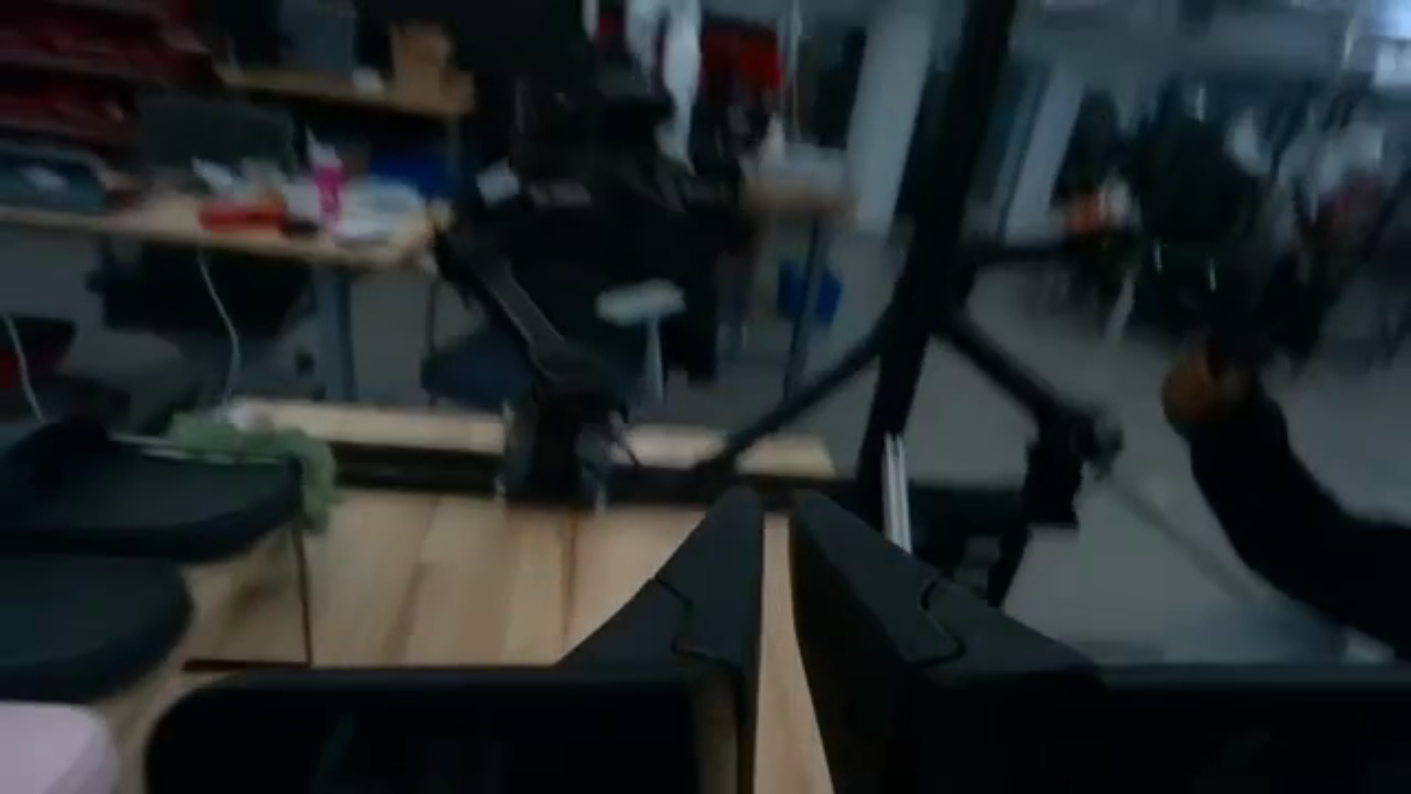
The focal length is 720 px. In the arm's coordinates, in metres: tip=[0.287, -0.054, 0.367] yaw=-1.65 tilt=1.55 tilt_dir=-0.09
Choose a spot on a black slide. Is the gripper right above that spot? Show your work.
Black slide: pixel (95, 614)
Going straight down, the gripper lands: below the picture
Error right in the picture: about -0.267 m
Error up in the picture: about 0.174 m
Picture right, in the arm's axes = (cos(yaw), sin(yaw)) = (cos(-1.65), sin(-1.65)) = (-0.079, -0.997)
Picture up, in the arm's axes = (-sin(yaw), cos(yaw)) = (0.997, -0.079)
Move = error right * picture right + error up * picture up = -0.267 * (-0.079, -0.997) + 0.174 * (0.997, -0.079) = (0.195, 0.252) m
Target = tip + move = (0.287, -0.054) + (0.195, 0.252) = (0.482, 0.198) m
Length of the move = sqrt(0.195^2 + 0.252^2) = 0.319 m
Lined up (within 0.02 m)? 0.319 >= 0.02, so no
